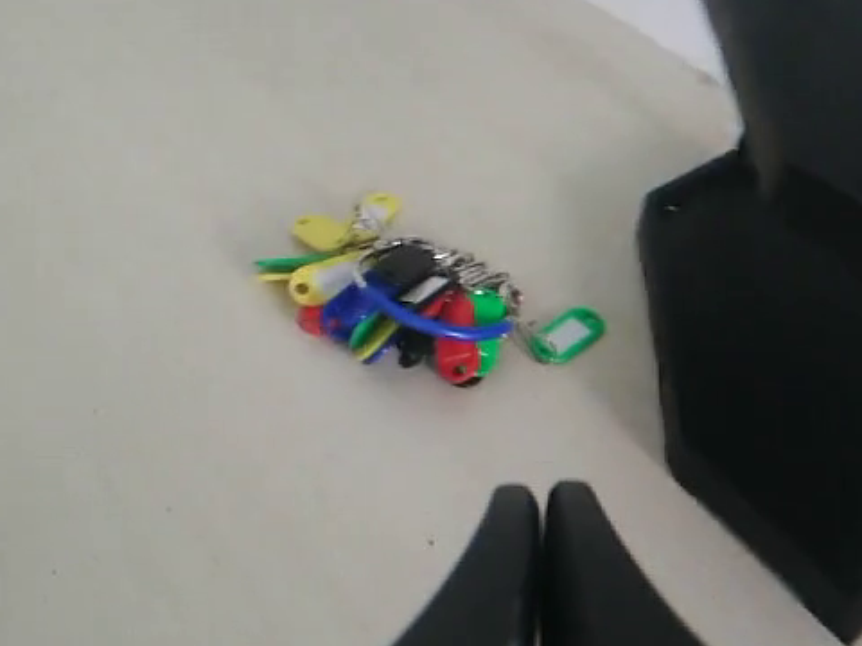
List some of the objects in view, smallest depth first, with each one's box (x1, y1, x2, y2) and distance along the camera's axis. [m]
- bunch of colorful keys: [255, 194, 605, 388], 0.433 m
- green key tag: [471, 291, 508, 377], 0.450 m
- green key tag: [253, 251, 336, 275], 0.470 m
- green key tag: [528, 307, 605, 364], 0.477 m

